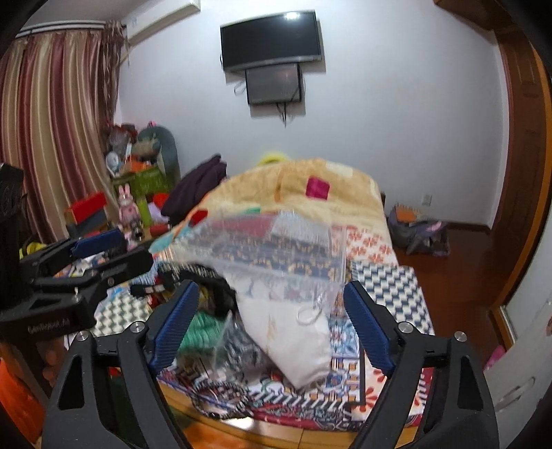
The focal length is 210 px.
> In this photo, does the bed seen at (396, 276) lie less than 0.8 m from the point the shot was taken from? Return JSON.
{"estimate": true}
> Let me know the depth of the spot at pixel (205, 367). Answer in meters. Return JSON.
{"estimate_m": 0.211}
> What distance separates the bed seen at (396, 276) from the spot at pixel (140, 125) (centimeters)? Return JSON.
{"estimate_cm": 234.8}
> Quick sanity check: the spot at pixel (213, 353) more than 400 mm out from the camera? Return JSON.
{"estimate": false}
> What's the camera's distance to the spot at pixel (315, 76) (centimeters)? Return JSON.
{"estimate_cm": 119.7}
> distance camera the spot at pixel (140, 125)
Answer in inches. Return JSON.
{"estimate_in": 66.3}
